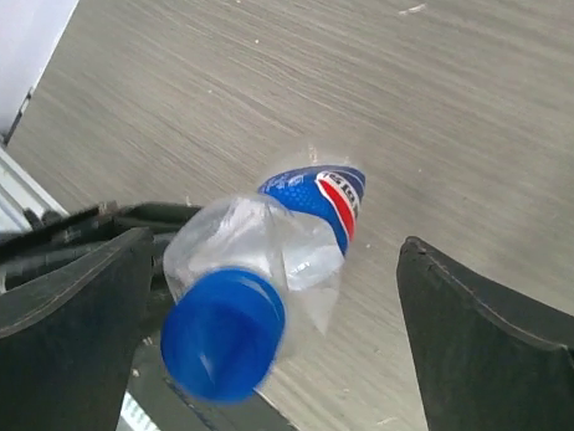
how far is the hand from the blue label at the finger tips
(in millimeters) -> 61 mm
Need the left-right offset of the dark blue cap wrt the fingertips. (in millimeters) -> Left by 11 mm
